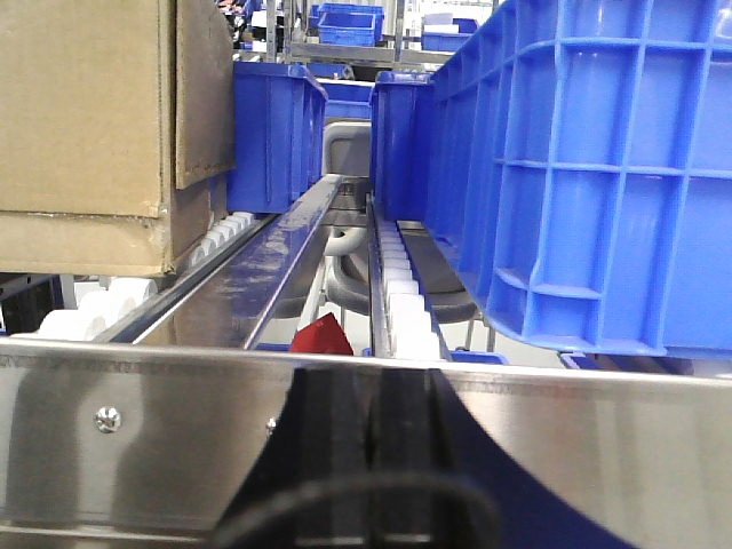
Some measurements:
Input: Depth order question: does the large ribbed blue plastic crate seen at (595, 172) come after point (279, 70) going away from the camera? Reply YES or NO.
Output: NO.
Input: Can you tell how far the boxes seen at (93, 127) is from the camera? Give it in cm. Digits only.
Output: 33.9
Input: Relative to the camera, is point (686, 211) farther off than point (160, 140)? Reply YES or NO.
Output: NO.
